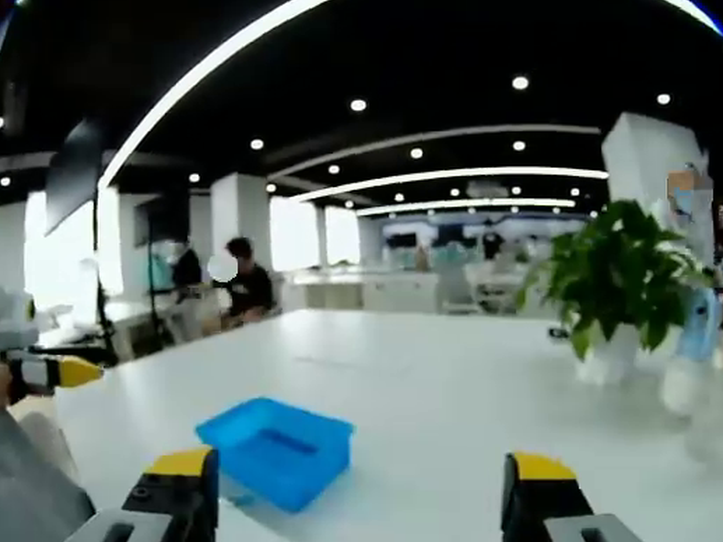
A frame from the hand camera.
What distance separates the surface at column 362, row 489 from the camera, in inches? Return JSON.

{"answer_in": 10.0}

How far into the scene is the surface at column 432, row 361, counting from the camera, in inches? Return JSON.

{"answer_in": 25.2}

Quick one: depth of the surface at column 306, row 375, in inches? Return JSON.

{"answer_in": 23.6}

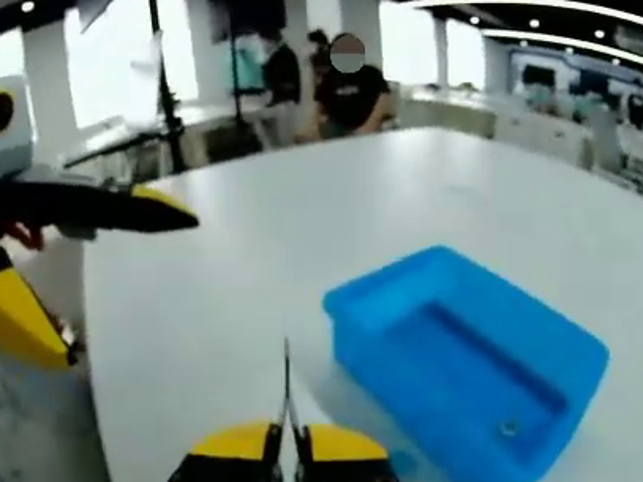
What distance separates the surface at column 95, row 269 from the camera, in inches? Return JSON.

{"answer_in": 13.9}

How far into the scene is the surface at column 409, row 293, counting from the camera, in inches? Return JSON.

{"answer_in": 10.3}

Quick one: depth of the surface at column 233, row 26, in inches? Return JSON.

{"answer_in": 61.4}

